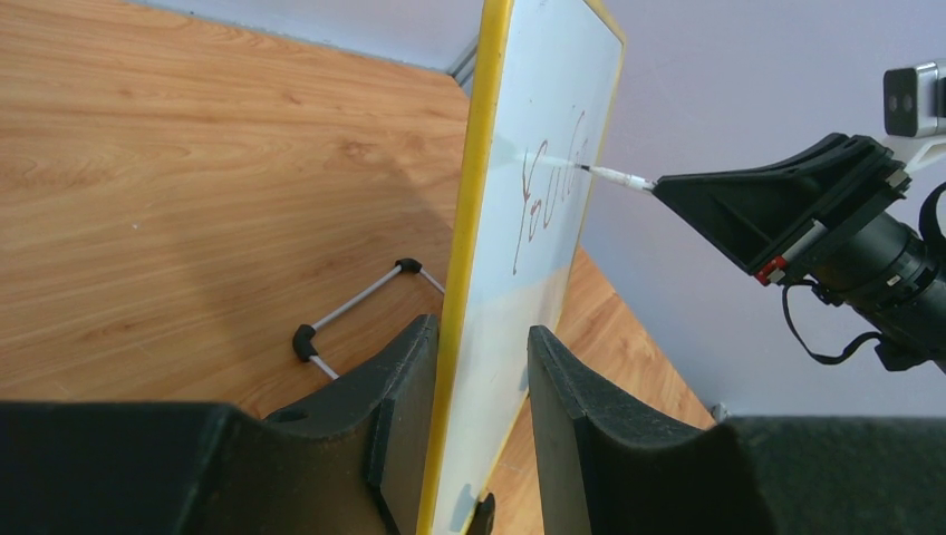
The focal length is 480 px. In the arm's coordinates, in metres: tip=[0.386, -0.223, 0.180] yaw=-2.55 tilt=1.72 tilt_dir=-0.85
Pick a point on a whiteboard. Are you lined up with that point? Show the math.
Whiteboard: at (550, 56)
Going straight down, the gripper lands at: (471, 339)
Gap right in the image ≈ -0.024 m (as if seen from straight overhead; perspective puts the point's pixel right of the landing spot)
Gap up in the image ≈ 0.062 m
Image right, in the arm's axes = (cos(yaw), sin(yaw)) = (cos(-2.55), sin(-2.55)) = (-0.830, -0.558)
Image up, in the arm's axes = (-sin(yaw), cos(yaw)) = (0.558, -0.830)
Move = gap right × image right + gap up × image up = -0.024 × (-0.830, -0.558) + 0.062 × (0.558, -0.830) = (0.055, -0.038) m
Goal = tip + move = (0.386, -0.223) + (0.055, -0.038) = (0.441, -0.261) m
Distance to move = √(0.055² + (-0.038)²) = 0.067 m
Lined up (within 0.02 m)? 0.067 ≥ 0.02, so no
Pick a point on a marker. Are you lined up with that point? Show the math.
Marker: at (635, 186)
Going straight down, the gripper lands at: (471, 339)
Gap right in the image ≈ 0.113 m
Gap up in the image ≈ 0.194 m
Image right, in the arm's axes = (cos(yaw), sin(yaw)) = (cos(-2.55), sin(-2.55)) = (-0.830, -0.558)
Image up, in the arm's axes = (-sin(yaw), cos(yaw)) = (0.558, -0.830)
Move = gap right × image right + gap up × image up = 0.113 × (-0.830, -0.558) + 0.194 × (0.558, -0.830) = (0.014, -0.224) m
Goal = tip + move = (0.386, -0.223) + (0.014, -0.224) = (0.400, -0.447) m
Distance to move = √(0.014² + (-0.224)²) = 0.224 m
Lined up (within 0.02 m)? 0.224 ≥ 0.02, so no
